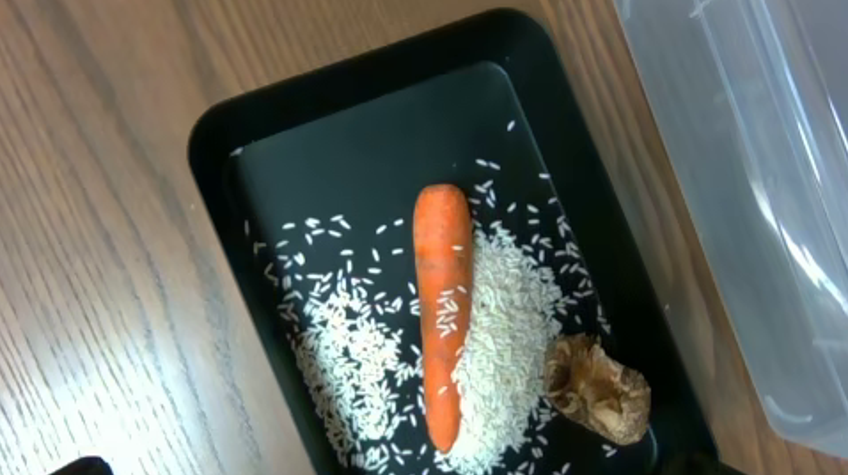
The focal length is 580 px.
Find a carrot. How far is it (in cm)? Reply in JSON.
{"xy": [444, 225], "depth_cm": 29.0}
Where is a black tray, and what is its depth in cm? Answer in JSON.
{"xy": [321, 147], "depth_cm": 30.8}
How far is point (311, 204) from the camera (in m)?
0.306
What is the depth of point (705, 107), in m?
0.294
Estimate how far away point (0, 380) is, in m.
0.285
